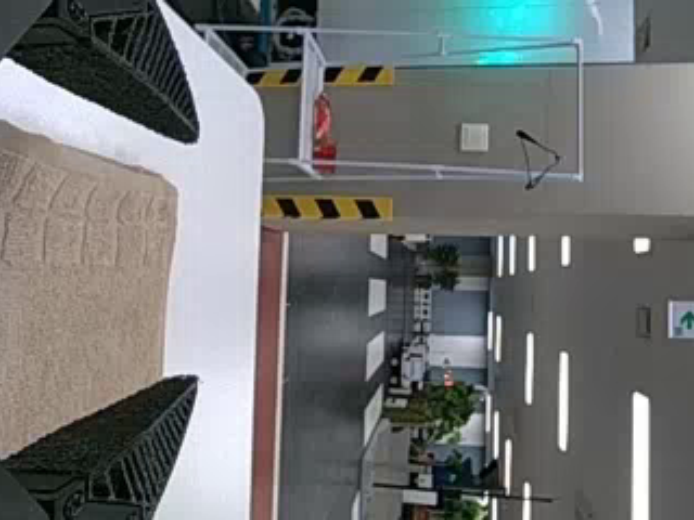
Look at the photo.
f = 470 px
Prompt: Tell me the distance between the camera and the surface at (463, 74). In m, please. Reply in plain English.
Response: Estimated at 2.10 m.

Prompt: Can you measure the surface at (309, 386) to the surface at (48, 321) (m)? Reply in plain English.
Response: roughly 3.80 m

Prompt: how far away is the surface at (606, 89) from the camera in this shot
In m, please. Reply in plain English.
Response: Depth: 1.96 m.

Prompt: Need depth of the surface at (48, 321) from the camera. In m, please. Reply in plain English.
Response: About 0.28 m from the camera.

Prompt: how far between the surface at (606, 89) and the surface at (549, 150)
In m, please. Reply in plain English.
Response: Somewhere around 0.44 m.

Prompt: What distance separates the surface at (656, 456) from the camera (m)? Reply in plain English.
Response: Maybe 3.36 m.

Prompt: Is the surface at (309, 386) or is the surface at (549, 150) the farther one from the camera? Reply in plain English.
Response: It would be the surface at (309, 386).

